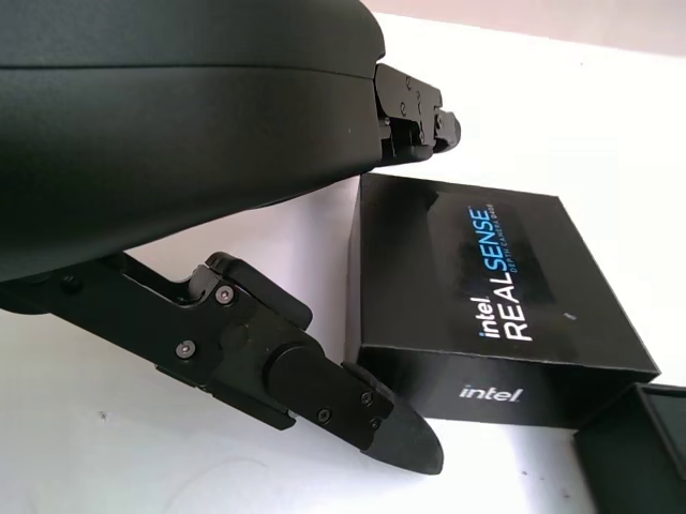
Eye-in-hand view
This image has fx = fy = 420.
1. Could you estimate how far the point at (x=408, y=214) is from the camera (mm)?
154 millimetres
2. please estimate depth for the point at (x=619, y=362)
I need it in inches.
4.7 inches
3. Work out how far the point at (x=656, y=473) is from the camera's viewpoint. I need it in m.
0.111 metres
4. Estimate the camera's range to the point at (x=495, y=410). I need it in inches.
5.3 inches
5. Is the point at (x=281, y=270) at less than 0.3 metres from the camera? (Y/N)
Y
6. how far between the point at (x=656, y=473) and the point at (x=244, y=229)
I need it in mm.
164 millimetres
